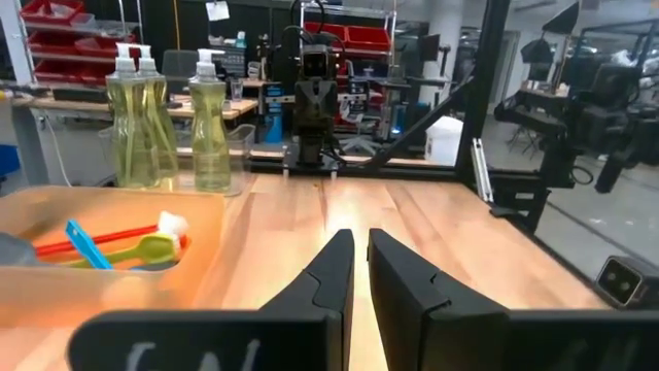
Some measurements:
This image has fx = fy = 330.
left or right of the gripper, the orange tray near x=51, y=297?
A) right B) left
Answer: B)
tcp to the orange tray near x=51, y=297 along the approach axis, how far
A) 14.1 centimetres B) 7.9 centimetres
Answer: A)
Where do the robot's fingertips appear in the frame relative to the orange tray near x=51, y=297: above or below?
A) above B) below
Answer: A)
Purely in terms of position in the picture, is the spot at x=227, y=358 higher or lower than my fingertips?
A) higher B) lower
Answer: B)
